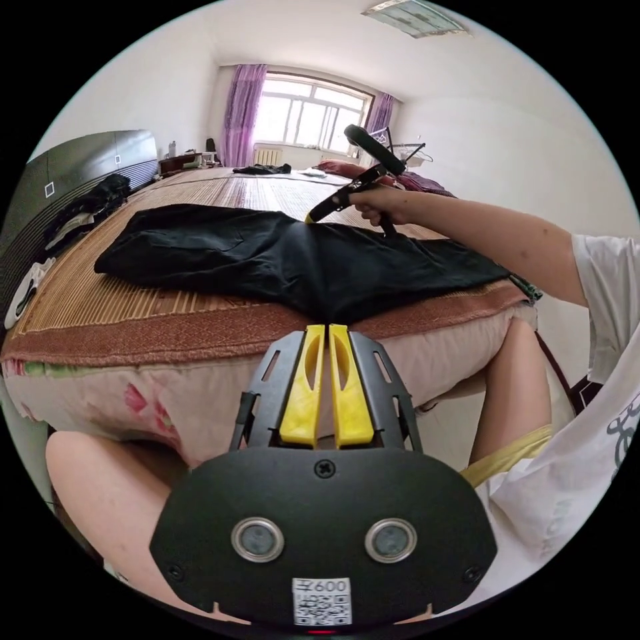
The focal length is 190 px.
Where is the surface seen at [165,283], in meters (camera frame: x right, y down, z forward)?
(-0.312, -0.083, 0.289)

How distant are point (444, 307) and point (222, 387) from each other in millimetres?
529

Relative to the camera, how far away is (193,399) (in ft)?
0.731

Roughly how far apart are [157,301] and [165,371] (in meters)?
0.161

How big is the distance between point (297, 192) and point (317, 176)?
43.37 inches

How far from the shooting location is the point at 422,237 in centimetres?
78.1

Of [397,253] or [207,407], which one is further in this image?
[397,253]

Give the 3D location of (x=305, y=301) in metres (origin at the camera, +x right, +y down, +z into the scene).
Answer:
(-0.032, -0.044, 0.333)

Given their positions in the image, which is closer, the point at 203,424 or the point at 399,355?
the point at 203,424

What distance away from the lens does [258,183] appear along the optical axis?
108.4cm

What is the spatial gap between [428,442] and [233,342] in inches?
49.25

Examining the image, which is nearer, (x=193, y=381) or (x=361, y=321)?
(x=193, y=381)

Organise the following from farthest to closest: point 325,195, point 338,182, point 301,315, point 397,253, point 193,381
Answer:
1. point 338,182
2. point 325,195
3. point 397,253
4. point 301,315
5. point 193,381

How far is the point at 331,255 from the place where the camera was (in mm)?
451

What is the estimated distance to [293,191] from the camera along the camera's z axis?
998 millimetres

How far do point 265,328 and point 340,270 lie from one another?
0.224 m

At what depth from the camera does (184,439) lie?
0.224m

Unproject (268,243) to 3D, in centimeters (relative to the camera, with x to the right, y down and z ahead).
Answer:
(-13.4, -20.2, 42.3)

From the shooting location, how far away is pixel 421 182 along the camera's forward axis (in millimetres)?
1029

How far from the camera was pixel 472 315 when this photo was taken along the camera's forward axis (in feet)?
1.451

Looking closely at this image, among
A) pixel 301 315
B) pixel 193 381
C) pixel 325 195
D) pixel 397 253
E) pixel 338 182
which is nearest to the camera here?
pixel 193 381

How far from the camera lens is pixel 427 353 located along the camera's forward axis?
37.1 centimetres

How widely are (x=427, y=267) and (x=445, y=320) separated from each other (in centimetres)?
23.2
